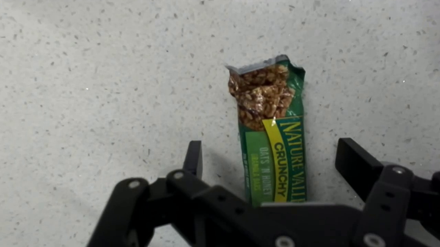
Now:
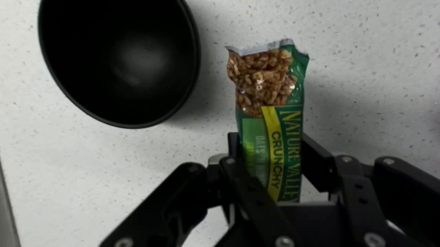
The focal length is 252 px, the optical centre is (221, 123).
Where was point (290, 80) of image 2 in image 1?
moved
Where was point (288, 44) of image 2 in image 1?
moved
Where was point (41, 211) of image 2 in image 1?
out of view
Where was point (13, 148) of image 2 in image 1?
out of view
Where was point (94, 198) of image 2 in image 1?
out of view
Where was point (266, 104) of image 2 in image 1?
moved
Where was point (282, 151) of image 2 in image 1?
moved
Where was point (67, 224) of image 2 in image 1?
out of view
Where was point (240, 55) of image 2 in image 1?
moved
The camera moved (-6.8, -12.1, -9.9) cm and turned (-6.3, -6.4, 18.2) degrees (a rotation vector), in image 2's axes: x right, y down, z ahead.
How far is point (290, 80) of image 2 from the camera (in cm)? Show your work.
Same point in image 1: it moved, so can't triangulate
Depth ~ 14.1 cm
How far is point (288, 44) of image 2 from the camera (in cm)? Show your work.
Same point in image 1: it moved, so can't triangulate
Depth ~ 14.1 cm
